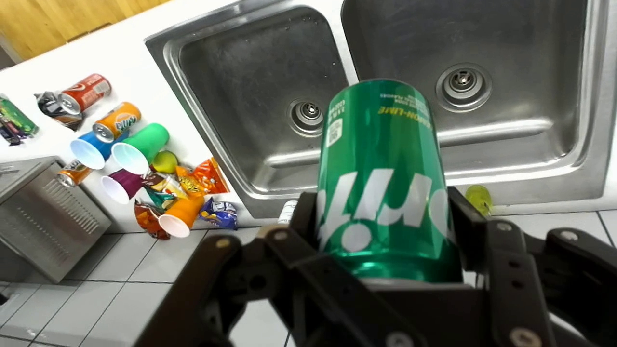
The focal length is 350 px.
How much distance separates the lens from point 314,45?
30.60 inches

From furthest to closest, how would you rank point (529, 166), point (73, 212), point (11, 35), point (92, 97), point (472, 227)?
point (11, 35), point (73, 212), point (92, 97), point (529, 166), point (472, 227)

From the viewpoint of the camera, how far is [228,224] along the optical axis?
105.5 cm

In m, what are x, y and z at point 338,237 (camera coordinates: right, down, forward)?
(0.009, 0.022, 0.120)

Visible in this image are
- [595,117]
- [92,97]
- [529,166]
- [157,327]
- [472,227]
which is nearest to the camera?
[157,327]

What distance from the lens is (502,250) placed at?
0.107 m

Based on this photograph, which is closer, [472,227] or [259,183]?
[472,227]

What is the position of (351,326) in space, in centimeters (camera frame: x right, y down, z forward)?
(0.8, 3.2, 7.3)

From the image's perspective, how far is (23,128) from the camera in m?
1.073

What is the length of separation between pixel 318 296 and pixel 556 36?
75.2 cm

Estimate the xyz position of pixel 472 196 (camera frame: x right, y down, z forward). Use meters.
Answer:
(0.348, 0.050, 0.760)

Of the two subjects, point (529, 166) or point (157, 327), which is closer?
point (157, 327)

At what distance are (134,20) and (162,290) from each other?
2.316ft

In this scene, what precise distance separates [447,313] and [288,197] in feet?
2.761

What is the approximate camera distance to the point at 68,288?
117.5cm

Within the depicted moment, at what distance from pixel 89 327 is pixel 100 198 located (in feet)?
1.522

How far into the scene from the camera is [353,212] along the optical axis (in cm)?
12.3

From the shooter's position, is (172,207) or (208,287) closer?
(208,287)

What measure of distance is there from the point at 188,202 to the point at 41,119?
0.532 meters

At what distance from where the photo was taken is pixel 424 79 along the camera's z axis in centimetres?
75.2

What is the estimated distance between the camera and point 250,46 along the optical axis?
2.705 ft

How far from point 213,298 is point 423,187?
80 millimetres

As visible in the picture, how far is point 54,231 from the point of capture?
46.81 inches
